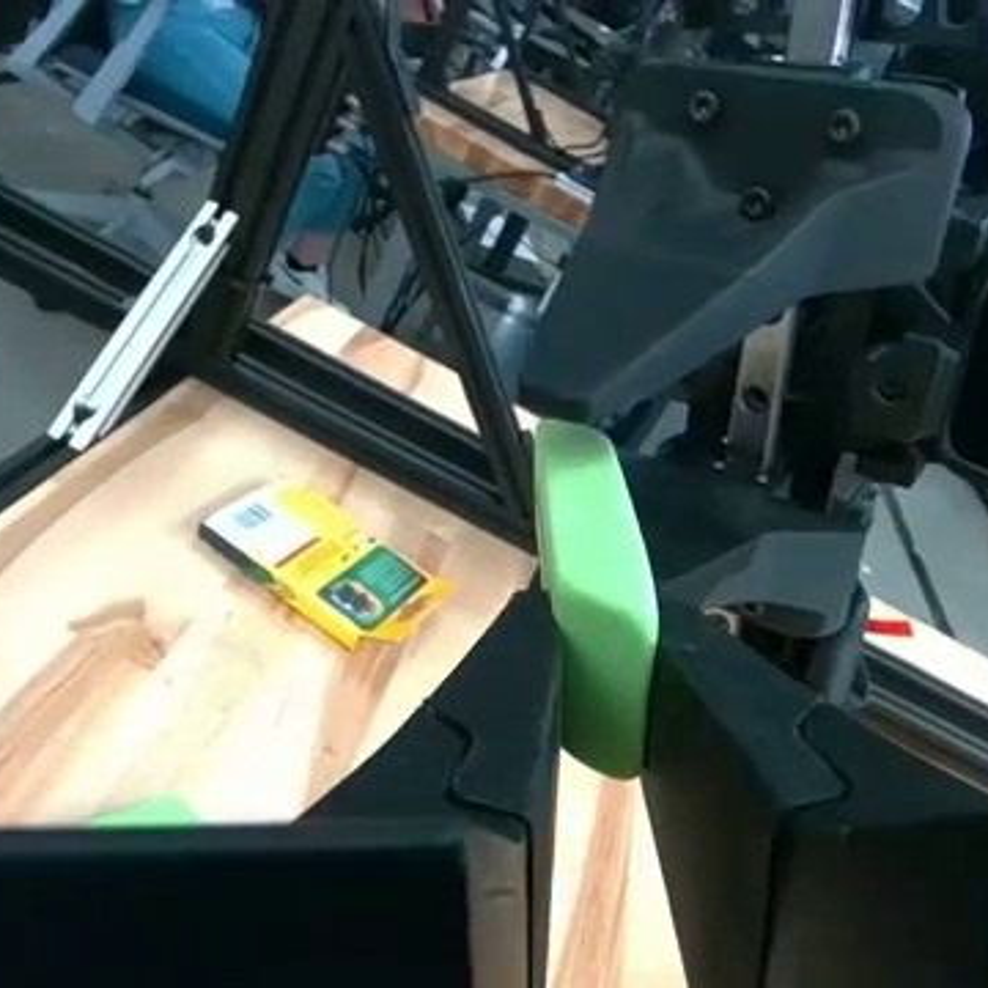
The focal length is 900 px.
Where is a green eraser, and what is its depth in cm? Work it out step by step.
Pixel: (599, 585)
Edges: (553, 604), (654, 590)
Size in pixels = sqrt((654 - 553)**2 + (604 - 590)**2) = 102 px
True size ~ 1.1 cm
Depth = focal length * true size / size in pixels = 900 * 1.1 / 102 = 9.7 cm
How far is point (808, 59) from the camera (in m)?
0.15
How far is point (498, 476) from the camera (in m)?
0.55
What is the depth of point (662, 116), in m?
0.16
